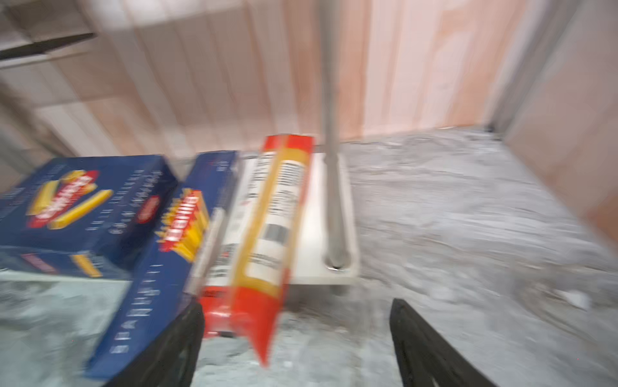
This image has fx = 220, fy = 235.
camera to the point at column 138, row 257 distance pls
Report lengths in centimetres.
about 25.1 cm

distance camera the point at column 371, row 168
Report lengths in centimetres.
about 41.0 cm

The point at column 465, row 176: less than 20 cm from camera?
nope

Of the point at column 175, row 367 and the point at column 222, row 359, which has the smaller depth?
the point at column 175, row 367

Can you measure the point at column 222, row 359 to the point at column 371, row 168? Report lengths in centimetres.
about 35.6 cm

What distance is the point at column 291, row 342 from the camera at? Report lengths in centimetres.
about 24.4 cm

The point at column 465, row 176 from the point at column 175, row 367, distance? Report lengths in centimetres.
about 44.7 cm

